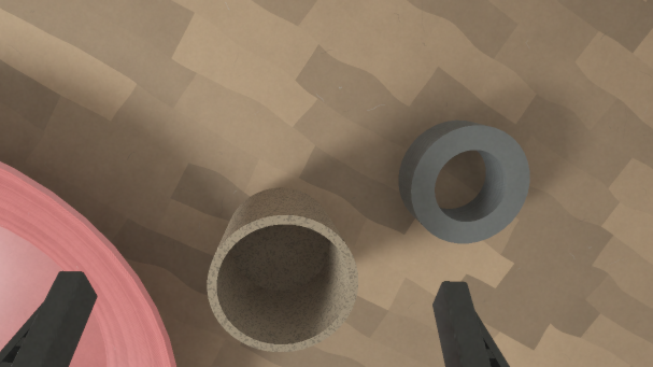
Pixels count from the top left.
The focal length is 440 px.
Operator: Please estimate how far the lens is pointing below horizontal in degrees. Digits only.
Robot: 74
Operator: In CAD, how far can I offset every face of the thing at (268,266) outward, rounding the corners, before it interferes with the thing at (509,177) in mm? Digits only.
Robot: 34
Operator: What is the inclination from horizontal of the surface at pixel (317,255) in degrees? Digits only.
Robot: 0
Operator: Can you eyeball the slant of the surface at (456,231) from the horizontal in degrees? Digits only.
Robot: 0
